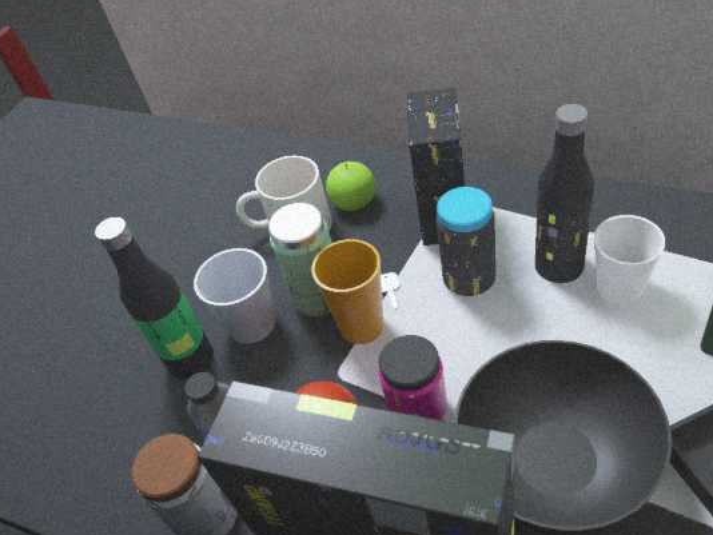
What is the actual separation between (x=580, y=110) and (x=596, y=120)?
572 millimetres

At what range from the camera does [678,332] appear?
30.91 inches

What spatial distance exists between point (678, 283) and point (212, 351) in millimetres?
566

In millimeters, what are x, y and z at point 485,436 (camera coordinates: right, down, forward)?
(76, 100, 416)

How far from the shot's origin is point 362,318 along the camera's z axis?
0.801 meters

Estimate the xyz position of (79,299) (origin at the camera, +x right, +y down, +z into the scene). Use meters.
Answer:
(-0.378, 0.044, 0.978)

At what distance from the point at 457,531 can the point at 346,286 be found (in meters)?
0.466

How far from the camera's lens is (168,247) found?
1.017 meters

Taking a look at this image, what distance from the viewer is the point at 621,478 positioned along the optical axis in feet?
2.213

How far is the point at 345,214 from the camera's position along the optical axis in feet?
3.290

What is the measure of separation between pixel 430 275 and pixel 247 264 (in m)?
0.229

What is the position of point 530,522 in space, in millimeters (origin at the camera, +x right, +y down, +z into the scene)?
(151, 220, 606)

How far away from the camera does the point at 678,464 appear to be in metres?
0.674

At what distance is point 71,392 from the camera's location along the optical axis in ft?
2.869

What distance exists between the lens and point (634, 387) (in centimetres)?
69.0

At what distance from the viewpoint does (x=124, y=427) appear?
0.828 meters

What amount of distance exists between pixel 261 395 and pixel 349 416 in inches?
2.44
